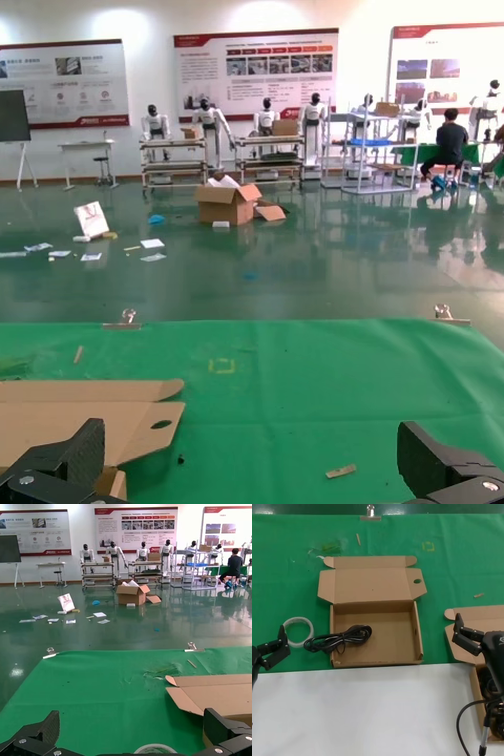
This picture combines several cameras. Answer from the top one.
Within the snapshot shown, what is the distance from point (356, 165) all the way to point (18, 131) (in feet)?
19.351

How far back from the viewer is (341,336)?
716 millimetres

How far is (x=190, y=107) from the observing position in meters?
7.424

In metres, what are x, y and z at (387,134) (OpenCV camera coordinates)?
(2.156, -1.878, 6.730)

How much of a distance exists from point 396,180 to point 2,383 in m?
7.241

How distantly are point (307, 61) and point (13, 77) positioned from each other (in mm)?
5105

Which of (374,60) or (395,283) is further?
(374,60)

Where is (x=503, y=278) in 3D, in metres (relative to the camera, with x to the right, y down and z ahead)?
(1.989, 0.213, 3.357)

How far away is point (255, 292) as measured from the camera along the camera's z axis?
3011 mm

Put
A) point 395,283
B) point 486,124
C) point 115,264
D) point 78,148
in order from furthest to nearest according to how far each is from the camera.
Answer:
1. point 78,148
2. point 486,124
3. point 115,264
4. point 395,283

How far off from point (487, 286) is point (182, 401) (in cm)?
324.5

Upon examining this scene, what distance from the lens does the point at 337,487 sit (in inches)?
16.42

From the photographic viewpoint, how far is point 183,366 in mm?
628

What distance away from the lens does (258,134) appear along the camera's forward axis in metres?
7.198

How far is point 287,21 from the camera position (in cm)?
697.1

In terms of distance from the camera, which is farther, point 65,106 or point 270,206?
point 65,106

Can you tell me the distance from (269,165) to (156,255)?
11.852 ft

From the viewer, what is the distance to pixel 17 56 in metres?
6.756

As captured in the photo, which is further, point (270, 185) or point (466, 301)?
point (270, 185)

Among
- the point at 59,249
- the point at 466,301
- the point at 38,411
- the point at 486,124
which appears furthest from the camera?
the point at 486,124

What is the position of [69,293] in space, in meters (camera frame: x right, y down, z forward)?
(-1.339, 0.303, 2.923)

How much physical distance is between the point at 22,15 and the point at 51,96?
1.316 m

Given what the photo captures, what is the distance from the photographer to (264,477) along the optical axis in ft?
1.400
